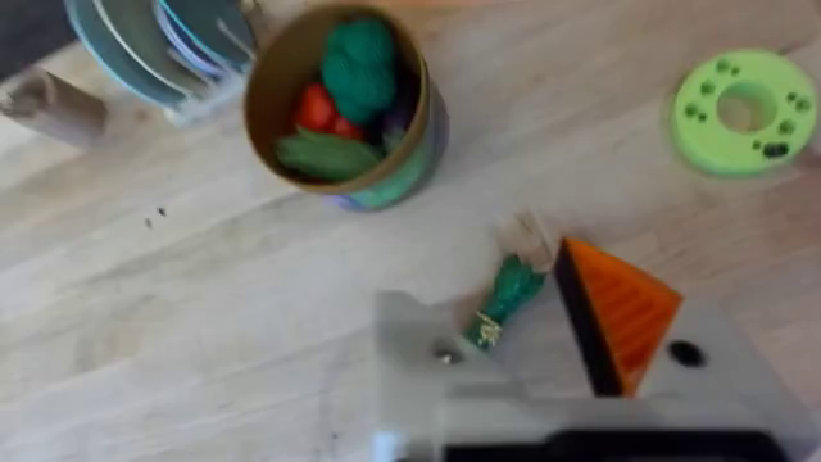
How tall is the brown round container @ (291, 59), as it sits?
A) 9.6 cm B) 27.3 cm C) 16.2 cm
A
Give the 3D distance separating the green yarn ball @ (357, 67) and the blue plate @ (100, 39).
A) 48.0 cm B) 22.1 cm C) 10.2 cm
B
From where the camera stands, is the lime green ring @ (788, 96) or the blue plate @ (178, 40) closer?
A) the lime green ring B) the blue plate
A
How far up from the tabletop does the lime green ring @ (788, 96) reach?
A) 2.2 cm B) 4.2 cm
A
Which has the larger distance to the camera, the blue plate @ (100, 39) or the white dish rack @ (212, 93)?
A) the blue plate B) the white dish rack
B
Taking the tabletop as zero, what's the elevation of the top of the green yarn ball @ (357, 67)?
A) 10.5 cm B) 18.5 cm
A
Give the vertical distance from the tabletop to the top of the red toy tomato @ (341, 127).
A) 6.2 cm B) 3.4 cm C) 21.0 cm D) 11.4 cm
A
